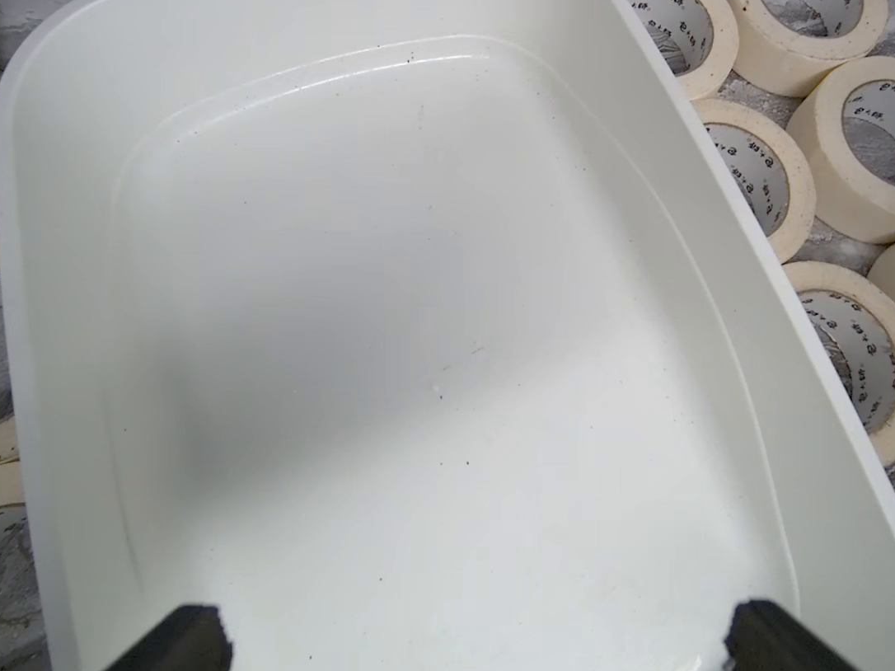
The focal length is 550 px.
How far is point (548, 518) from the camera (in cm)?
30.5
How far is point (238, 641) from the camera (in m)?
0.277
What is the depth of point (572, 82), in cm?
36.5
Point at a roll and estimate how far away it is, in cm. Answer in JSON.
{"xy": [882, 92], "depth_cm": 38.2}
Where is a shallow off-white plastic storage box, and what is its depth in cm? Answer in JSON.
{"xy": [432, 401], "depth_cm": 31.9}
